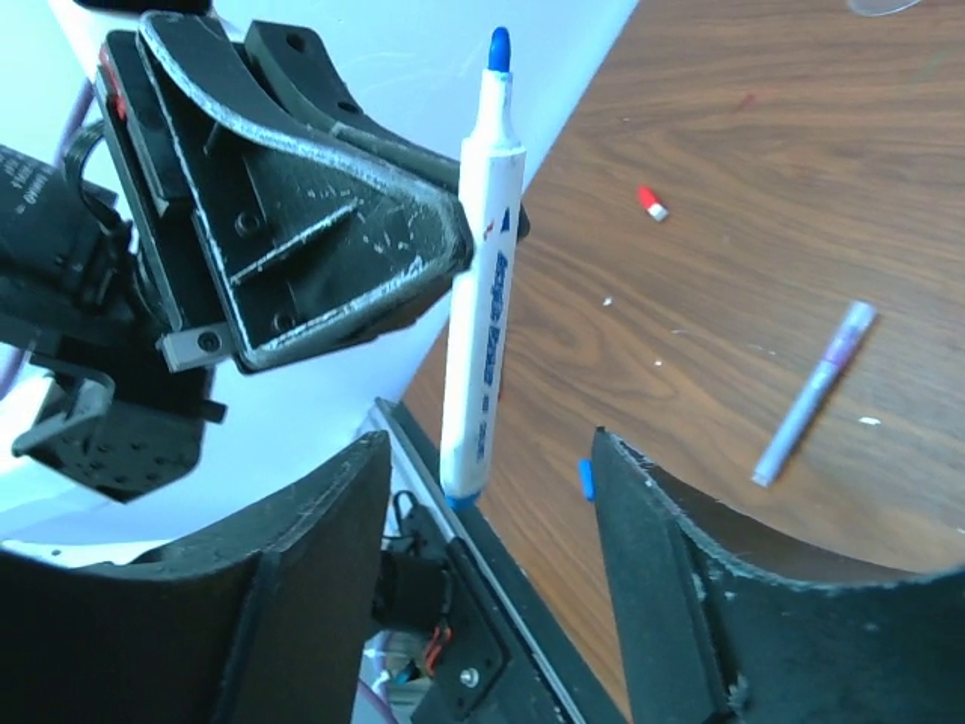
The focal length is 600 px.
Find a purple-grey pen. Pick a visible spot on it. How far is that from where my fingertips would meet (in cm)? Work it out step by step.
Where the fingertips would meet: pixel (488, 442), depth ~ 14.9 cm
Purple-grey pen: pixel (860, 317), depth ~ 33.2 cm
Forward = object depth - fingertip depth = 33.2 - 14.9 = 18.3 cm
Right of the fingertips ~ 20.8 cm
Down from the fingertips ~ -4.8 cm
Total distance = sqrt(forward**2 + right**2 + down**2) = sqrt(18.3**2 + 20.8**2 + (-4.8)**2) = 28.1 cm
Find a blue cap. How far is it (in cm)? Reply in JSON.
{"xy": [460, 501], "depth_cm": 15.3}
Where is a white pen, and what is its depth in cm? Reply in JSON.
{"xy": [493, 154], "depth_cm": 11.0}
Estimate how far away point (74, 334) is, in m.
0.230
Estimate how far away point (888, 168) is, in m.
0.361
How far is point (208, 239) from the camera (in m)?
0.161
